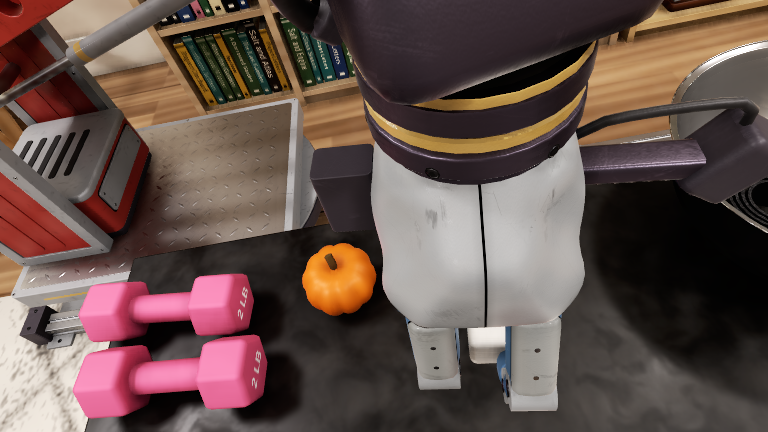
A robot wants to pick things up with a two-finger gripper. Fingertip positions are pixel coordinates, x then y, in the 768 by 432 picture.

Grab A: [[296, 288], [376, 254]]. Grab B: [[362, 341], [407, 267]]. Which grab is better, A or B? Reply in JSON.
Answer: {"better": "A", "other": "misses"}

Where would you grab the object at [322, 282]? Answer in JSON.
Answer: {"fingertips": [[314, 313], [360, 242]]}

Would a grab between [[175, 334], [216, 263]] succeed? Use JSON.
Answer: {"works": false, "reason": "slips"}

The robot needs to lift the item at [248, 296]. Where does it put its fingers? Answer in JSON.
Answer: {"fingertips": [[189, 339], [257, 275]]}

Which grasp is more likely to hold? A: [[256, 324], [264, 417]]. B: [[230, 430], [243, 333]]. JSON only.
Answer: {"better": "B", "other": "slips"}

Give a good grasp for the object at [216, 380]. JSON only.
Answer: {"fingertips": [[194, 374], [278, 365]]}

